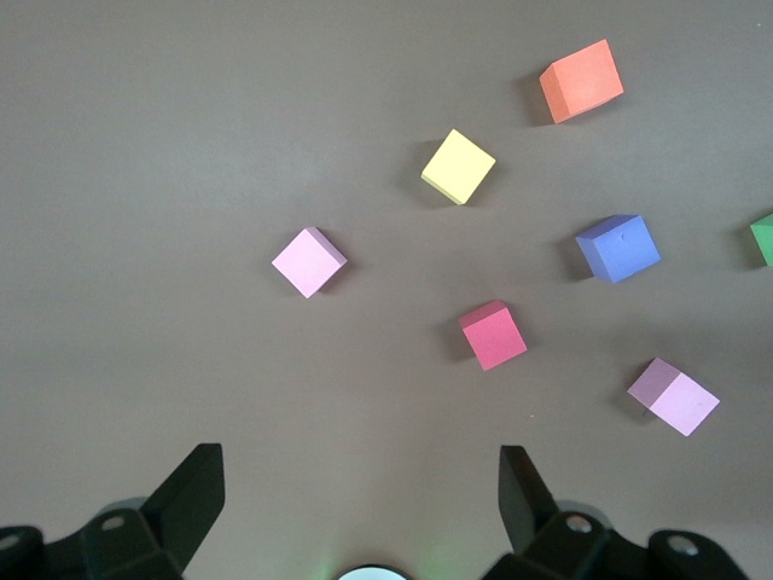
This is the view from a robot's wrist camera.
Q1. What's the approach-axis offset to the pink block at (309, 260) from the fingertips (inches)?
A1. Close to 16.1 inches.

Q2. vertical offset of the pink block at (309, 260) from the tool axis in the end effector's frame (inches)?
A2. The gripper should go 2.7 inches up.

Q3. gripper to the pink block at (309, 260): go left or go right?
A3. Pretty sure it's left.

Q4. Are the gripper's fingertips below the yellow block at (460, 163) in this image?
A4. Yes.

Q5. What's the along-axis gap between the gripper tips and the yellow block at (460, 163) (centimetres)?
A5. 38.4 centimetres ahead.

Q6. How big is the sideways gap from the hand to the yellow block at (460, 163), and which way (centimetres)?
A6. Just about 9.0 centimetres to the right.

